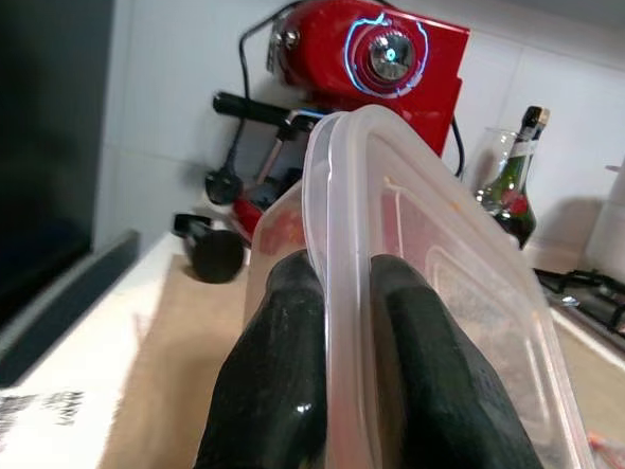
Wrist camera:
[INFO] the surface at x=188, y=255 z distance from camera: 44.4 centimeters
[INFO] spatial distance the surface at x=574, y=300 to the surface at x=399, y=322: 65.9 centimeters
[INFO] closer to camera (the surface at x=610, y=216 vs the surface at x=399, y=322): The surface at x=399, y=322
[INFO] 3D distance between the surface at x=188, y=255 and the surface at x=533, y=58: 62.6 centimeters
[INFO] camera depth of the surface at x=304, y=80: 49.8 centimeters
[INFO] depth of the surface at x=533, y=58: 69.5 centimeters
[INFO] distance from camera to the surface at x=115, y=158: 66.8 centimeters
